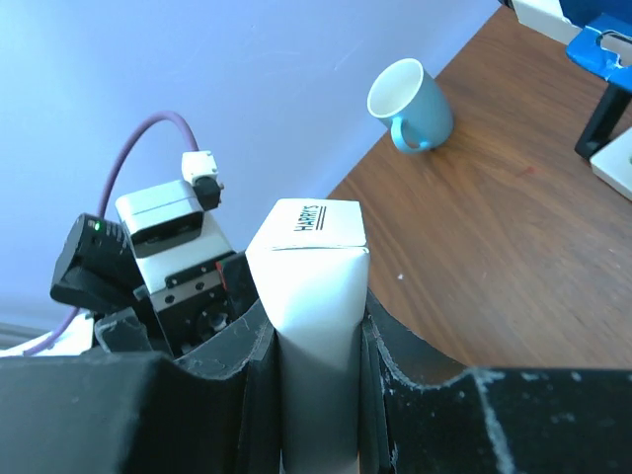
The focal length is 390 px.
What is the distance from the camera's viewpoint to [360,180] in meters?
0.621

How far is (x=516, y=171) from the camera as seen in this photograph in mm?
439

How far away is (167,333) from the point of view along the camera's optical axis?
0.808ft

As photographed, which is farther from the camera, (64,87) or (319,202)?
(64,87)

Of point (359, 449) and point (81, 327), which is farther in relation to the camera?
point (81, 327)

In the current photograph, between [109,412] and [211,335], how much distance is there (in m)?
0.245

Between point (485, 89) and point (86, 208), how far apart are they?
0.588 metres

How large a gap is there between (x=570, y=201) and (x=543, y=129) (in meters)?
0.098

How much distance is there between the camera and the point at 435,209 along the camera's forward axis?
1.640 feet

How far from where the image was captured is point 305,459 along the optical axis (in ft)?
0.366

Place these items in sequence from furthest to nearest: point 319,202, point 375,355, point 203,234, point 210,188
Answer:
1. point 203,234
2. point 210,188
3. point 319,202
4. point 375,355

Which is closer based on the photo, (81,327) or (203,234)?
(203,234)

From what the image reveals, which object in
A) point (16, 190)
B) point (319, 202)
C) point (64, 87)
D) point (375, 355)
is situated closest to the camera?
point (375, 355)

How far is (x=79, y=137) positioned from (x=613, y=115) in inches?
23.88

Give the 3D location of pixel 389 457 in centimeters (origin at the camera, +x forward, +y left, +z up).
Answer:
(7.1, -1.2, -4.0)

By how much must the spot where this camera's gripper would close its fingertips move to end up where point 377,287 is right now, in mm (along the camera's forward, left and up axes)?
(373, -73, -42)

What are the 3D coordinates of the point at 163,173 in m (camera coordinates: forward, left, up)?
(0.575, 0.239, 0.104)

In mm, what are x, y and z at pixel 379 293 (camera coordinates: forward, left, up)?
(516, -74, -67)

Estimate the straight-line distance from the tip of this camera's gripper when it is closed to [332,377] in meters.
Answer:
0.049

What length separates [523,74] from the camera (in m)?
0.476

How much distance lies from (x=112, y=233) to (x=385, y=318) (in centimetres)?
24.6

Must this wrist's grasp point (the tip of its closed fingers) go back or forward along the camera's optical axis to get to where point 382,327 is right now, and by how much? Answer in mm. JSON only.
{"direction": "back", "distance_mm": 52}

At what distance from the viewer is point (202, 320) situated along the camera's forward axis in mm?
259

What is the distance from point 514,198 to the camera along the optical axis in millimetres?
429

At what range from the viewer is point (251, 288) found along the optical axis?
264 mm

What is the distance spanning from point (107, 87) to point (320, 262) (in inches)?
19.92

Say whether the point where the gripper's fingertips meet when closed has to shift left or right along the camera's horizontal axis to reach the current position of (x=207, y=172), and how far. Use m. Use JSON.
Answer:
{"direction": "left", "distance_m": 0.067}
